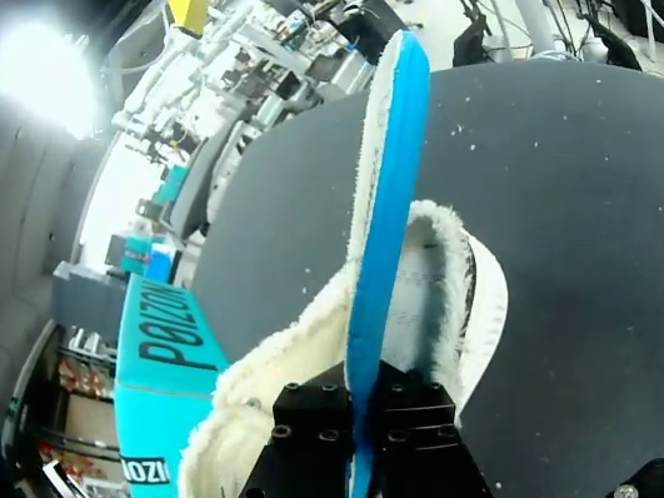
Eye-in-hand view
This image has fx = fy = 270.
Is the insole at <387, 198> less than 0.1 m out from the lens? -> yes
Give me the difference in range between the surface at <301, 99> and the surface at <569, 260>, the first being farther. [meters] -> Around 1.91 m, I think.
I'm trying to figure out if the surface at <205, 155> or the surface at <344, 49> is closer to the camera. Which? -> Going with the surface at <205, 155>.
